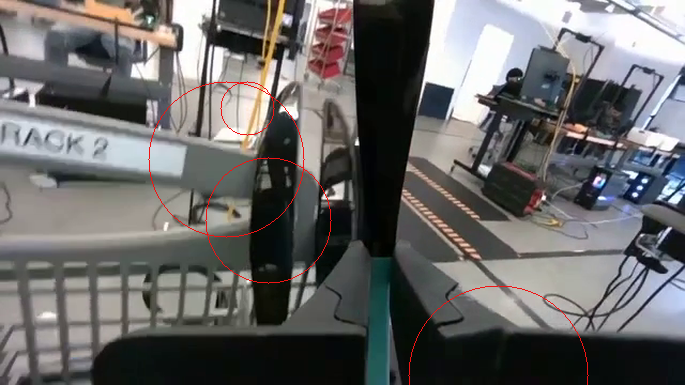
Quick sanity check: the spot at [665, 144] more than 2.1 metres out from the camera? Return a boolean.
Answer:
true
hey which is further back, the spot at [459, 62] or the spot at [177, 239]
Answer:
The spot at [459, 62].
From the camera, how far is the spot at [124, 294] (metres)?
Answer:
About 0.15 metres.
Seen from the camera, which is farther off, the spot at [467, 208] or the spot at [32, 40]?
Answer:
That's the spot at [467, 208].
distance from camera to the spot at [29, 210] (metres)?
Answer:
The spot at [29, 210] sits about 1.59 metres away.
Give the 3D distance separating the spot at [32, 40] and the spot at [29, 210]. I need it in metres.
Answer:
My estimate is 1.13 metres.
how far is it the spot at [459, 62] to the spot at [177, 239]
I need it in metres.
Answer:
Looks like 5.77 metres.
